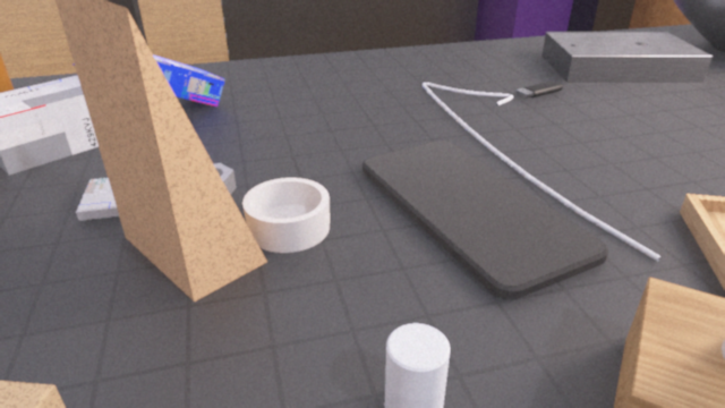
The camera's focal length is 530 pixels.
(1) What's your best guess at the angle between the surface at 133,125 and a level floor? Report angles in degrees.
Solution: 90 degrees
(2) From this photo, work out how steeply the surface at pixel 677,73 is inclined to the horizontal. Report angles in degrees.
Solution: 90 degrees
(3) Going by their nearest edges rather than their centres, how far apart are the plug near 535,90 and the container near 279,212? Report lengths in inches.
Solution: 10.1 inches
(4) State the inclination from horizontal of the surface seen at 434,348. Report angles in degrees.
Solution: 0 degrees
